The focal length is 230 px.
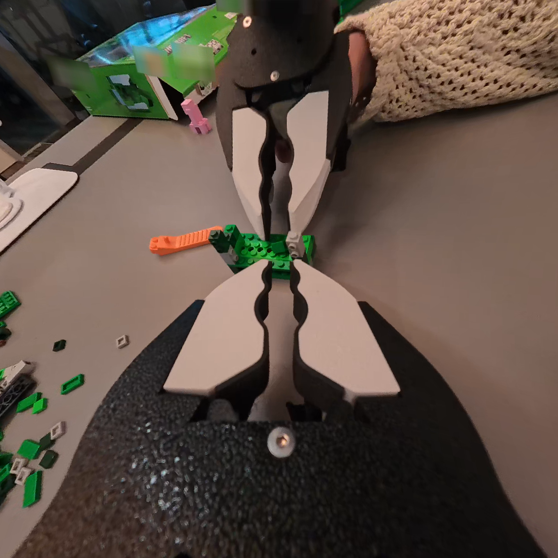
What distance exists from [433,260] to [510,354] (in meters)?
0.068

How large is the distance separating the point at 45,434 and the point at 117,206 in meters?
0.245

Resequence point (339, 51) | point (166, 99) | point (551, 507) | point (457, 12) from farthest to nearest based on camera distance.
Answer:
point (166, 99) → point (457, 12) → point (339, 51) → point (551, 507)

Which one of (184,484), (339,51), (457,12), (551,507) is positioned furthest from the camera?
(457,12)

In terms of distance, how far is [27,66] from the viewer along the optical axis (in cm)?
245.9

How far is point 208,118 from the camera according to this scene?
363 mm

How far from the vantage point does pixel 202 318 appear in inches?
3.40

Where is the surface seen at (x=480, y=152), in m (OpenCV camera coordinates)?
(0.174, -0.109, 0.202)

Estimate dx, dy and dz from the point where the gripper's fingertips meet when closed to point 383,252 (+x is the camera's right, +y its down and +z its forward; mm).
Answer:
(78, -11, 32)

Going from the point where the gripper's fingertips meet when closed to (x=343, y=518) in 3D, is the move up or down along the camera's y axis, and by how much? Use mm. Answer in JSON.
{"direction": "down", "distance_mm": 50}

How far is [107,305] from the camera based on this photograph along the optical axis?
0.214 meters

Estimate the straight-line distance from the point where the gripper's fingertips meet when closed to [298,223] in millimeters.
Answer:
37

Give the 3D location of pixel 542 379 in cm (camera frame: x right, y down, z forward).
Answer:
(13.2, 5.1, 11.8)

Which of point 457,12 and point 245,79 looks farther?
point 457,12

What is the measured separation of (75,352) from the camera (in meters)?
0.195

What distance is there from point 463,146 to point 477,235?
0.102 meters

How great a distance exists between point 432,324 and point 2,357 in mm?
353

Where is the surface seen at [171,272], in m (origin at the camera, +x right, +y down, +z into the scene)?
(-0.099, -0.006, 0.216)

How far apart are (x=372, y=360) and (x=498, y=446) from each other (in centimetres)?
10.0

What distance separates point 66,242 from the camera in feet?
0.922

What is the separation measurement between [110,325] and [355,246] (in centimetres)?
21.6

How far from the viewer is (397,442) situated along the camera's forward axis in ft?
0.163

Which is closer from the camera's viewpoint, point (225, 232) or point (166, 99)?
point (225, 232)

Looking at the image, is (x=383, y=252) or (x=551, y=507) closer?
(x=551, y=507)

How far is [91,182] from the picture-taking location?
1.132ft

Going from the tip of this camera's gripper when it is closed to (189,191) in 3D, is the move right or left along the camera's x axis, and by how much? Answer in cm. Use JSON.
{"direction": "left", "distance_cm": 10.6}

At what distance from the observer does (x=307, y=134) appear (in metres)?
0.150
